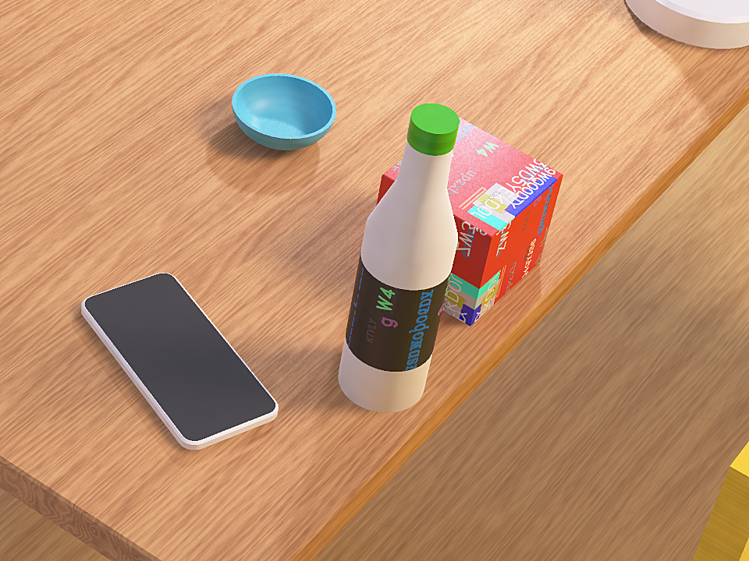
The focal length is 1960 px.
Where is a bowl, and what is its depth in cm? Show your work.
Pixel: (283, 111)
Edges: (233, 111), (335, 111)
Size in the image = 335 - 233 = 102 px
Actual size ~ 8.1 cm
Depth = focal length * actual size / size in the image = 1960 * 8.1 / 102 = 155.6 cm
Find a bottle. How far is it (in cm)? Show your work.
Pixel: (403, 272)
Edges: (361, 247), (451, 267)
Size in the image = sqrt((451 - 361)**2 + (267 - 247)**2) = 92 px
Actual size ~ 5.9 cm
Depth = focal length * actual size / size in the image = 1960 * 5.9 / 92 = 125.7 cm
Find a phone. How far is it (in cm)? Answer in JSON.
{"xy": [179, 361], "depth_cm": 132.0}
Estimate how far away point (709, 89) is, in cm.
164.9
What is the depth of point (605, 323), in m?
2.596
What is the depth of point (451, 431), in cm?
241.4
